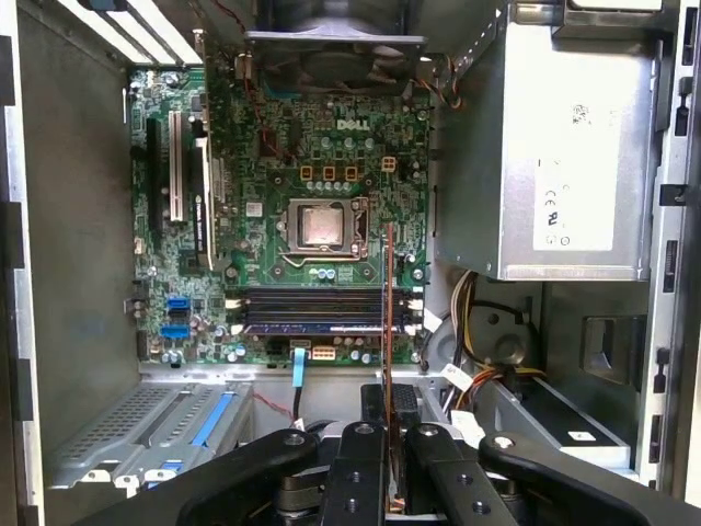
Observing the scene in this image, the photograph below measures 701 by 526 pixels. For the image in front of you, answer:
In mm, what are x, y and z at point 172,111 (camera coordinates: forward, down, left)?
(350, -127, 145)

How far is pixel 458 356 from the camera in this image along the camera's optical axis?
373 millimetres

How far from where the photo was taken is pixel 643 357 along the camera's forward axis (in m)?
0.23

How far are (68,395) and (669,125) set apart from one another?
37.8cm

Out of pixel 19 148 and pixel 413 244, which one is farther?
pixel 413 244

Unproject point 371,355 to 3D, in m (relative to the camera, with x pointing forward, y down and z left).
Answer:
(0.374, 0.076, -0.018)

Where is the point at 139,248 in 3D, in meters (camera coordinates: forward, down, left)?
(0.357, -0.016, 0.175)

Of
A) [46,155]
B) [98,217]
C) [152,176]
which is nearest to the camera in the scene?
[46,155]

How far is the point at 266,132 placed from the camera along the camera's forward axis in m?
0.35

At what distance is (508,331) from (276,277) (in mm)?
212

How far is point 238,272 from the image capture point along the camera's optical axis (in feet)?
1.20

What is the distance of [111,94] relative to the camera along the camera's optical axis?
0.33m

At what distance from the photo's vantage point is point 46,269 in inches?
10.12

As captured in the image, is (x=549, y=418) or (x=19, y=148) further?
(x=549, y=418)

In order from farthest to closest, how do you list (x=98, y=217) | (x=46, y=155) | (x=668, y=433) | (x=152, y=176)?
1. (x=152, y=176)
2. (x=98, y=217)
3. (x=46, y=155)
4. (x=668, y=433)

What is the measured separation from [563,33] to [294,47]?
13.5 cm

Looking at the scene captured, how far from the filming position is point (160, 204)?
352mm

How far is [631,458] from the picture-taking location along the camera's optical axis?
23.6 centimetres

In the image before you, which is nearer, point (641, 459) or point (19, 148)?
point (19, 148)

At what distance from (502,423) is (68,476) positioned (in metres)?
0.28

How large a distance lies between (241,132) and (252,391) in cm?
22.5

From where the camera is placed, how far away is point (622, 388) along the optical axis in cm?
25.0

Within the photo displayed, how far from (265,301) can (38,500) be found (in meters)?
0.19
